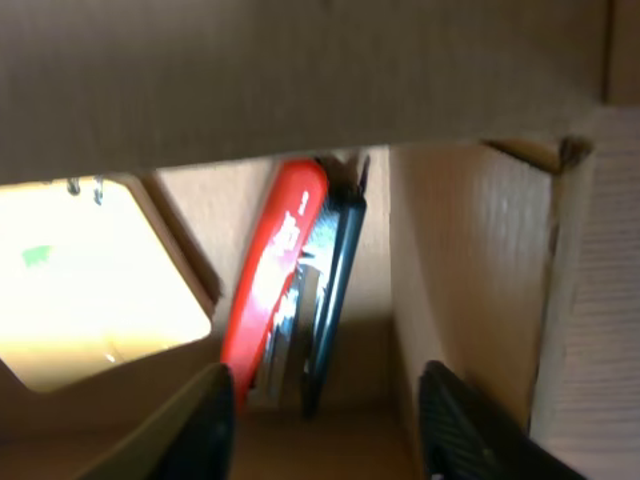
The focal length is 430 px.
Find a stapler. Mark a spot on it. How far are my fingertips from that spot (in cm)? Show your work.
Where the fingertips would meet: pixel (321, 397), depth ≈ 9.5 cm
Stapler: pixel (314, 214), depth ≈ 13.1 cm
Forward = object depth - fingertip depth = 13.1 - 9.5 = 3.6 cm
Right of the fingertips ≈ -0.2 cm
Down from the fingertips ≈ -4.2 cm
Straight-line distance = √(forward² + right² + down²) = √(3.6² + (-0.2)² + (-4.2)²) = 5.5 cm
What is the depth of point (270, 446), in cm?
17.0
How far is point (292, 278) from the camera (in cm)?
14.0
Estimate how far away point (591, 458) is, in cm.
21.5
